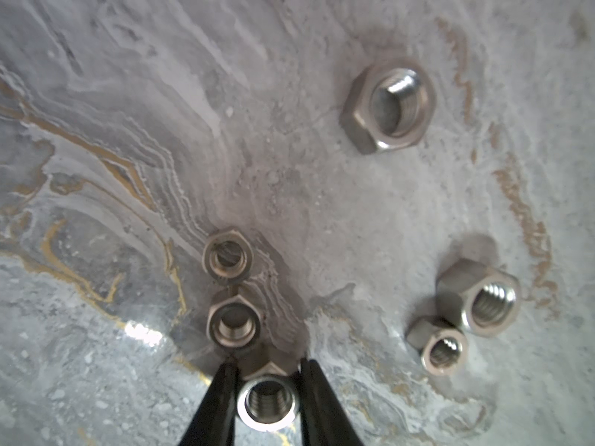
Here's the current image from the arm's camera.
(1) Would you say the spot at pixel 379,390 sits under 60 millimeters away from the camera? Write 1 for yes and 0 for no.
Solution: 0
(2) From the camera, how far is the spot at pixel 217,210?
Solution: Around 83 millimeters
(3) So how far away from us is the spot at pixel 132,214 in this picture?
Solution: Around 77 millimeters
(4) the spot at pixel 141,411 further than 51 millimeters from cam
Write 1 for yes and 0 for no.
Solution: 1
(5) How far are the spot at pixel 141,411 and the spot at pixel 132,214 from each other?
Solution: Around 72 millimeters
(6) Along the viewing direction, how far away is the spot at pixel 50,83?
Solution: Around 66 millimeters
